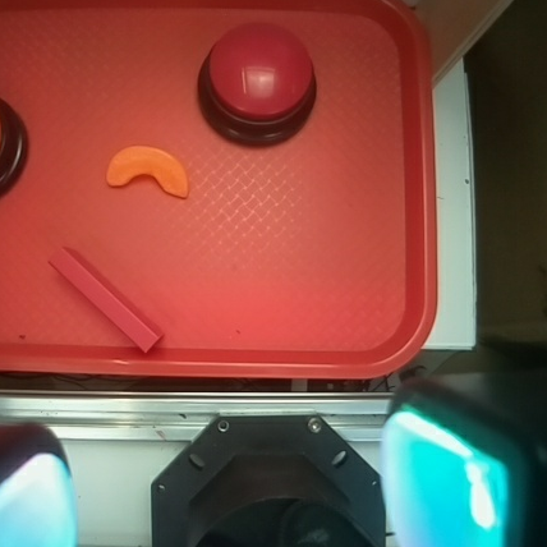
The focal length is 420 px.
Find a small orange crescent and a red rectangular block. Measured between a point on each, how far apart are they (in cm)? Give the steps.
Small orange crescent: pixel (148, 170), depth ≈ 31.3 cm
Red rectangular block: pixel (104, 298), depth ≈ 29.1 cm
Difference in the image plane ≈ 9.9 cm
Depth difference = 31.3 - 29.1 = 2.2 cm
Distance = √(difference in the image plane² + depth difference²) = √(9.9² + 2.2²) = 10.1 cm
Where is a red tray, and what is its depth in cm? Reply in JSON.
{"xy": [354, 303], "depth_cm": 31.6}
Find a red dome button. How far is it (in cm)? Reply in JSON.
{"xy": [256, 78], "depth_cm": 28.9}
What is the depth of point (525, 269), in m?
0.326
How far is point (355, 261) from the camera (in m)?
0.318
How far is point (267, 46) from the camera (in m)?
0.289
